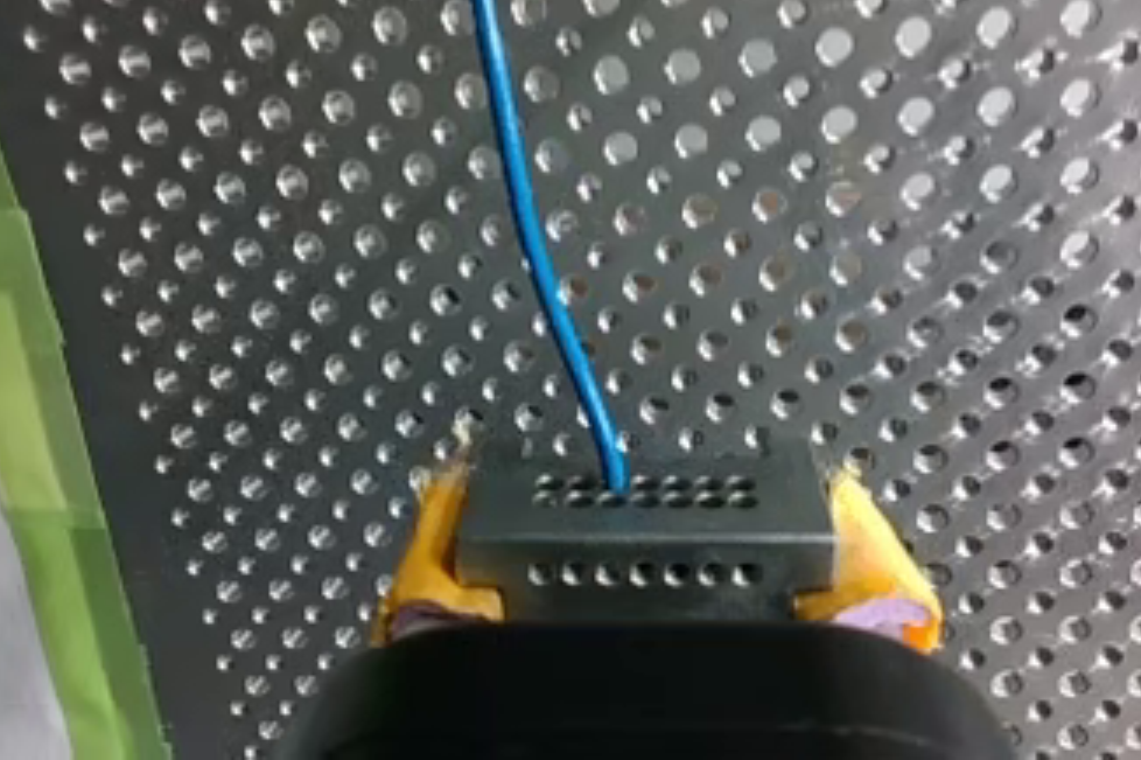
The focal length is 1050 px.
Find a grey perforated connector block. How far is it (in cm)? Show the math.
Pixel: (691, 548)
Opposite edges: (460, 530), (831, 530)
Size in the image = 831 - 460 = 371 px
Actual size ≈ 4.0 cm
Distance = focal length · actual size / size in the image = 1050 · 4.0 / 371 = 11.3 cm
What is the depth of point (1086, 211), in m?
0.28
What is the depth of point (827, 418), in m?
0.31
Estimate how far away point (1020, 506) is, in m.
0.31
